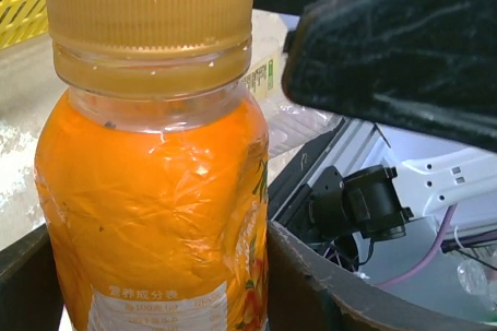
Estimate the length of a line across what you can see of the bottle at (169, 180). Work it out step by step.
Real span ≈ 5.0 cm
Endpoints: (36, 180), (265, 180)
Apparent span = 265 − 36 = 229 px
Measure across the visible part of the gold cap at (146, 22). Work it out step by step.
Real span ≈ 3.6 cm
Endpoints: (49, 22), (250, 22)
Apparent span = 250 − 49 = 201 px
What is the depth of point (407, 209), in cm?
47.5
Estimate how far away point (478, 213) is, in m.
0.754
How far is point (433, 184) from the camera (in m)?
0.455
